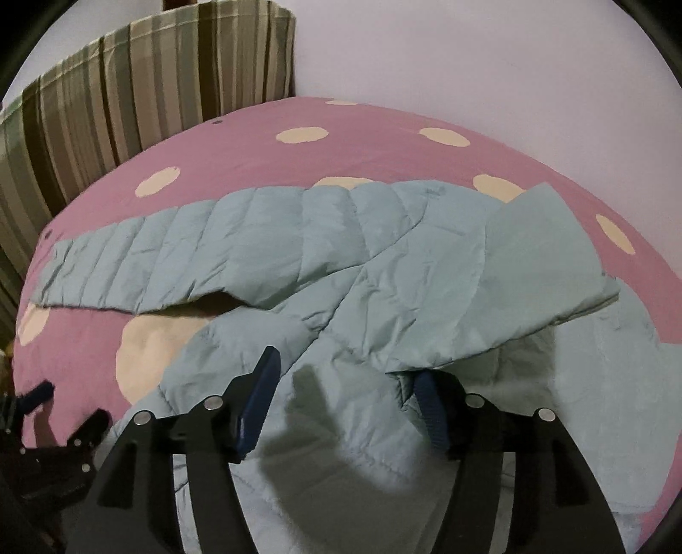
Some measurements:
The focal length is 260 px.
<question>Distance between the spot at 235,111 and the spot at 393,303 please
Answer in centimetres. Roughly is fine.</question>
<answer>My estimate is 88 cm.</answer>
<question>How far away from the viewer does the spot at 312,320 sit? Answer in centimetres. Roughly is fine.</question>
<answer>17 cm.</answer>
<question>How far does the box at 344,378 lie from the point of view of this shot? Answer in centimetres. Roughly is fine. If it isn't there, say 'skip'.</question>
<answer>skip</answer>
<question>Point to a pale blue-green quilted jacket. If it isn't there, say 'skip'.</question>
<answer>384,264</answer>
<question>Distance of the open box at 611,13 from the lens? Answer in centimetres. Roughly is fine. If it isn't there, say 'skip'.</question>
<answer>skip</answer>
